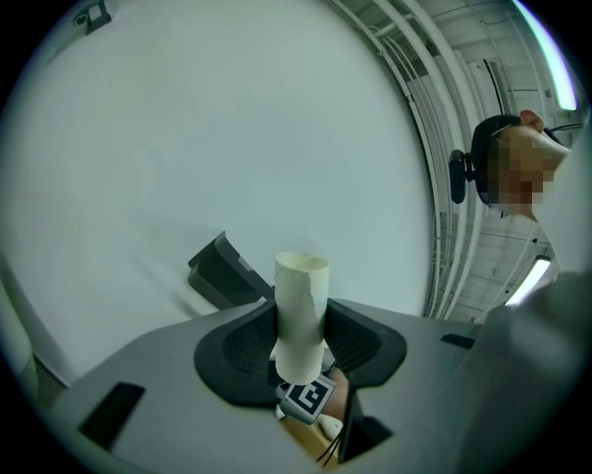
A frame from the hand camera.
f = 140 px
Is the spot at (x=338, y=354) located more distant from the camera compared to the spot at (x=381, y=189)? (Y/N) N
Which is at a greater distance from the camera, the spot at (x=194, y=132) or the spot at (x=363, y=181)? the spot at (x=363, y=181)
How far is the spot at (x=349, y=288) from where the picture was taken? (Unit: cm) ~47.5 centimeters
Q: distance between the spot at (x=266, y=134) and the spot at (x=173, y=181)? (Unit: cm) ~21.0 centimeters
Ranking the spot at (x=173, y=181) and the spot at (x=266, y=134) by distance from the camera, which comes out farther? the spot at (x=266, y=134)
Measure how far the spot at (x=363, y=181) and the spot at (x=194, y=132) are from each other. (Unit: cm) ~48.5 centimeters
